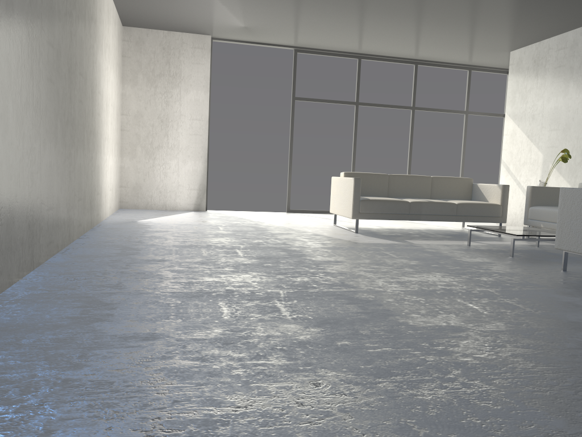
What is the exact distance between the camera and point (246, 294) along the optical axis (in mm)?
2473

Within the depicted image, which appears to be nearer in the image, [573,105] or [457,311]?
[457,311]

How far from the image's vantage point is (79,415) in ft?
3.96

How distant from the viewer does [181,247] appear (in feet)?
12.6

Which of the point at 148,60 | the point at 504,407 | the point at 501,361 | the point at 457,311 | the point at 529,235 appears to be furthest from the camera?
the point at 148,60

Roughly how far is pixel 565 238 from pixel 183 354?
115 inches

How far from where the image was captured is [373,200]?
5394 mm

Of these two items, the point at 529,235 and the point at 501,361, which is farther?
the point at 529,235

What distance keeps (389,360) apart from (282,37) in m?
6.19

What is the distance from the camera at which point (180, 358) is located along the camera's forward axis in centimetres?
159

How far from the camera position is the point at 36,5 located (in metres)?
2.71

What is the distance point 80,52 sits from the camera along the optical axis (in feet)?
13.1

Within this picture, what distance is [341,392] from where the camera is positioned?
1.40 metres

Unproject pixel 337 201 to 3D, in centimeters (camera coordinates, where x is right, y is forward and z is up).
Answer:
(54, 584, 19)

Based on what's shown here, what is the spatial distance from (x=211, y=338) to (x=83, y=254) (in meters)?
1.93

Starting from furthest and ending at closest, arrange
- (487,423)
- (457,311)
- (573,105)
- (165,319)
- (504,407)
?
(573,105) > (457,311) > (165,319) > (504,407) > (487,423)

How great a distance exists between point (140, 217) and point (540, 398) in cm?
530

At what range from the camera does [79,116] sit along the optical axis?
4.02 m

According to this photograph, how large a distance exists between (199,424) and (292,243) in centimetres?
322

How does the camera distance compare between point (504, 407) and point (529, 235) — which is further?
point (529, 235)

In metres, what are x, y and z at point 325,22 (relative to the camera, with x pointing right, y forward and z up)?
(0.43, 6.29, 2.44)

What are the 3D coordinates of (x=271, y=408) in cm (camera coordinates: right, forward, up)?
(-5, 128, -48)

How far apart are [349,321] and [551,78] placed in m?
5.79
